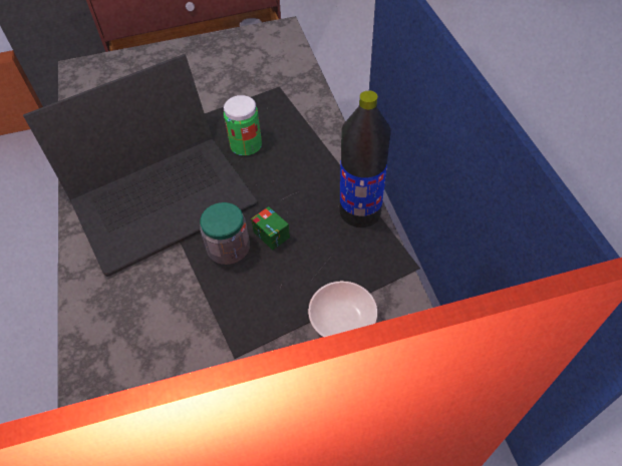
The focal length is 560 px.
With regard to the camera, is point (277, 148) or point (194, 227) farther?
point (277, 148)

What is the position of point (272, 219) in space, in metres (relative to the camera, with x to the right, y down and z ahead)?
(-0.078, -0.026, 1.112)

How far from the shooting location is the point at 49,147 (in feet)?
3.682

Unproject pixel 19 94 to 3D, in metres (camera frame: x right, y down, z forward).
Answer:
(-1.149, -0.546, 2.154)

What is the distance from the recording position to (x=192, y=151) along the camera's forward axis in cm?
128.1

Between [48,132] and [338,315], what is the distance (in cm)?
68.4

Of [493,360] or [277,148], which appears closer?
[493,360]

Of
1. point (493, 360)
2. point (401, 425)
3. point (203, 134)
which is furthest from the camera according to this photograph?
point (203, 134)

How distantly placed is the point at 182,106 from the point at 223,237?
367 millimetres

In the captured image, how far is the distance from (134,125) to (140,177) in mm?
118

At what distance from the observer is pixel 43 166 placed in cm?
216.7

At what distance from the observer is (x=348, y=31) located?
2.640m

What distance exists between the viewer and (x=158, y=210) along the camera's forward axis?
1.179m

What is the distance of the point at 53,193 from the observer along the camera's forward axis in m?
2.082

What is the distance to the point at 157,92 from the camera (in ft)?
3.862

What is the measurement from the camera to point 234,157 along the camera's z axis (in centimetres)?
128.2

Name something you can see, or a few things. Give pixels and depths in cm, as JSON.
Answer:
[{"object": "bottle", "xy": [363, 162], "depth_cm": 99.6}, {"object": "box", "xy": [270, 227], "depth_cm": 110.0}, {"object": "bowl", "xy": [341, 308], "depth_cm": 104.0}, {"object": "jar", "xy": [243, 125], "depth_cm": 120.3}]

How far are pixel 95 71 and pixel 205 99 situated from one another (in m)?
0.340
